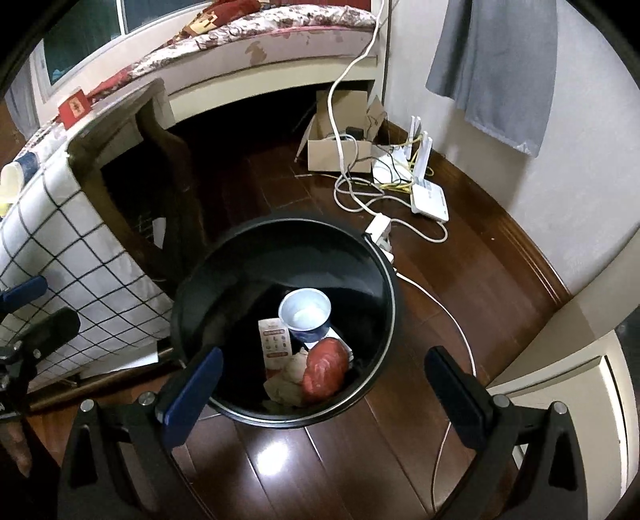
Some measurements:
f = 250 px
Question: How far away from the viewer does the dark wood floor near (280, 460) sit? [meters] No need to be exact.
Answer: 0.34 meters or so.

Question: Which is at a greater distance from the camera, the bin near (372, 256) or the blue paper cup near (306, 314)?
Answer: The blue paper cup is the farther one.

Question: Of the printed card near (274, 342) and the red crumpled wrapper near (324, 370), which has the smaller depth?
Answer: Going with the red crumpled wrapper.

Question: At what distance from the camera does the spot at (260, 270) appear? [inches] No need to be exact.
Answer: 14 inches or so.

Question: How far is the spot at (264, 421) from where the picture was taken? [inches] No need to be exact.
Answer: Roughly 7 inches from the viewpoint.

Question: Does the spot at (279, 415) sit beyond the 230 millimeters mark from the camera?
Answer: No

